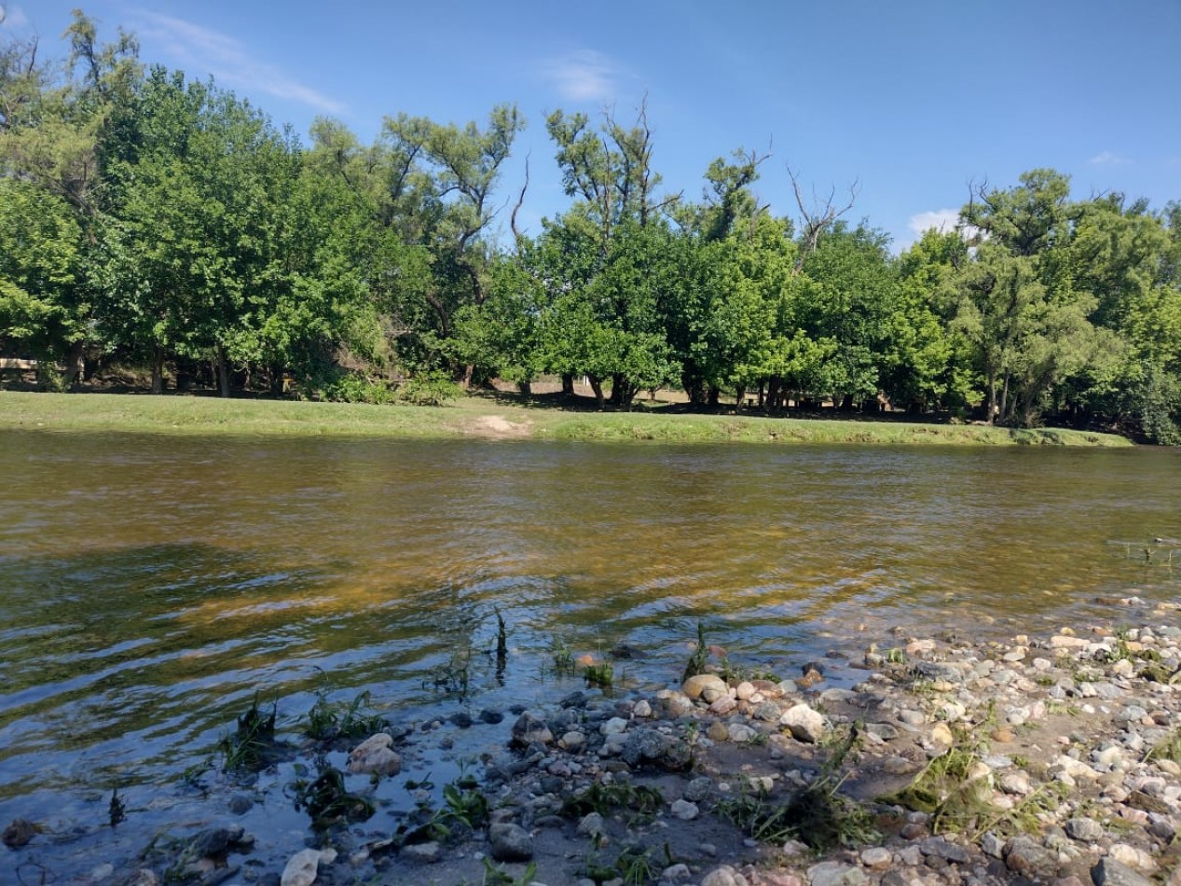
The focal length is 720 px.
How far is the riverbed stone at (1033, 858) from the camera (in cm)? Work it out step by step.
Opposite edges: (1003, 856), (1055, 856)
Actual size ≈ 31.0 cm
Size in the image = 1055 - 1003 = 52 px
Distance = focal length × actual size / size in the image = 720 × 31.0 / 52 = 429.2 cm
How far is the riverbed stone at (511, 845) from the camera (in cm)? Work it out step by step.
Opposite edges: (489, 842), (533, 842)
Actual size ≈ 26.7 cm
Size in the image = 533 - 489 = 44 px
Distance = focal length × actual size / size in the image = 720 × 26.7 / 44 = 436.9 cm
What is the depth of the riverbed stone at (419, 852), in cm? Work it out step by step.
Opposite edges: (401, 856), (442, 849)
Actual size ≈ 25.3 cm
Size in the image = √((442 - 401)² + (856 - 849)²) = 42 px
Distance = focal length × actual size / size in the image = 720 × 25.3 / 42 = 433.7 cm
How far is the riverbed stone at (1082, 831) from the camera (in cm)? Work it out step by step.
Opposite edges: (1065, 825), (1103, 835)
Actual size ≈ 24.9 cm
Size in the image = √((1103 - 1065)² + (835 - 825)²) = 39 px
Distance = focal length × actual size / size in the image = 720 × 24.9 / 39 = 459.7 cm
